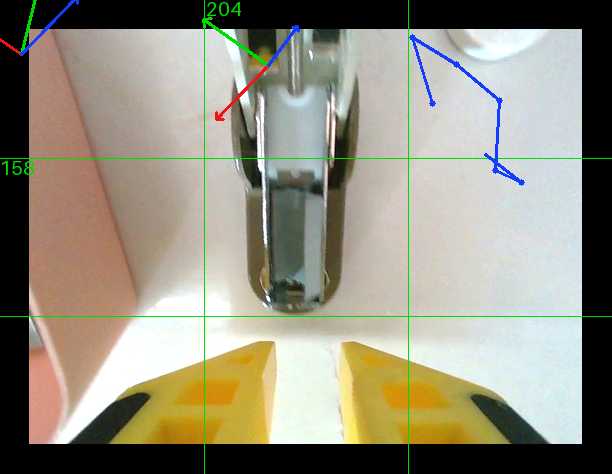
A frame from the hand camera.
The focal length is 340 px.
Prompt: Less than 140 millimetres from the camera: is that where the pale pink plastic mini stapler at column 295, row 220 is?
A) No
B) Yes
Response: B

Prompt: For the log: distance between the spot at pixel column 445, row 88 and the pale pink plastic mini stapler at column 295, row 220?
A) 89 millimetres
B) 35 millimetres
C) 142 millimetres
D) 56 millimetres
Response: D

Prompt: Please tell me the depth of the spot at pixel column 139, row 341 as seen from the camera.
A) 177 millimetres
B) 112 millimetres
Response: B

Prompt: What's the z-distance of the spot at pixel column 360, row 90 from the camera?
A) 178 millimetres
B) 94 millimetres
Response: B

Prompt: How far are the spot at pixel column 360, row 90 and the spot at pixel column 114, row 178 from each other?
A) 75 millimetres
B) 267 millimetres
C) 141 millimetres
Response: A

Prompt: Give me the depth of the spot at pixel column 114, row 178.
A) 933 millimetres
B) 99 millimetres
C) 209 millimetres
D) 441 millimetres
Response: B

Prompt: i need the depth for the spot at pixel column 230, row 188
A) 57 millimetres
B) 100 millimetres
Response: B

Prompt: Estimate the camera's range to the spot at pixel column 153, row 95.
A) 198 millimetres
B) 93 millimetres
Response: B

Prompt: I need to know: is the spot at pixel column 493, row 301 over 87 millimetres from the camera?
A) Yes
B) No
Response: A

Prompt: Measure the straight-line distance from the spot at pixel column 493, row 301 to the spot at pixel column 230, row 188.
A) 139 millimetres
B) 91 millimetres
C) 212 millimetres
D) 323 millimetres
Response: B

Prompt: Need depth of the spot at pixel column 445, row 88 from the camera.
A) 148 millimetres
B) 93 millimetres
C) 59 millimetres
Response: B

